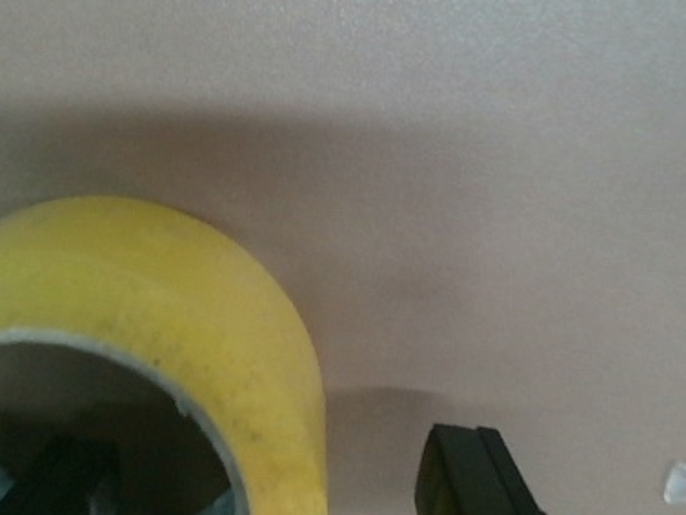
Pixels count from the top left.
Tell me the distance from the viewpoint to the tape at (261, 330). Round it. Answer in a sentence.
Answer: By my estimate, the tape at (261, 330) is 14 centimeters from the camera.
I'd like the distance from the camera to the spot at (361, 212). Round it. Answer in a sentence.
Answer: From where the picture was taken, the spot at (361, 212) is about 17 centimeters away.
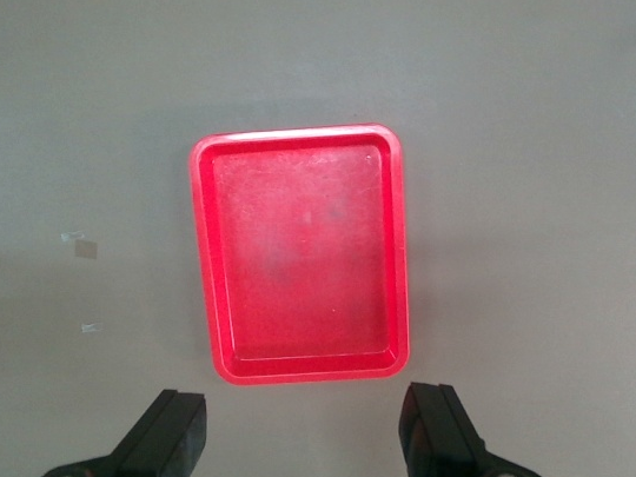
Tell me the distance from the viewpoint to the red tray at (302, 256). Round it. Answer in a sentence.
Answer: By my estimate, the red tray at (302, 256) is 61 centimeters from the camera.
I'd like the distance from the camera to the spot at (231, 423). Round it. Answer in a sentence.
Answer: From where the picture was taken, the spot at (231, 423) is about 66 centimeters away.
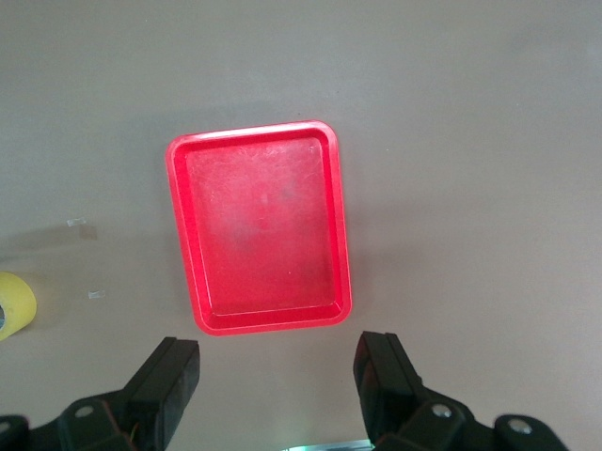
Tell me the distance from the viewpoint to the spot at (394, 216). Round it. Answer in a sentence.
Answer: By my estimate, the spot at (394, 216) is 60 centimeters from the camera.
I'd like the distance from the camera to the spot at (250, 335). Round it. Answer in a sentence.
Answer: From where the picture was taken, the spot at (250, 335) is about 64 centimeters away.
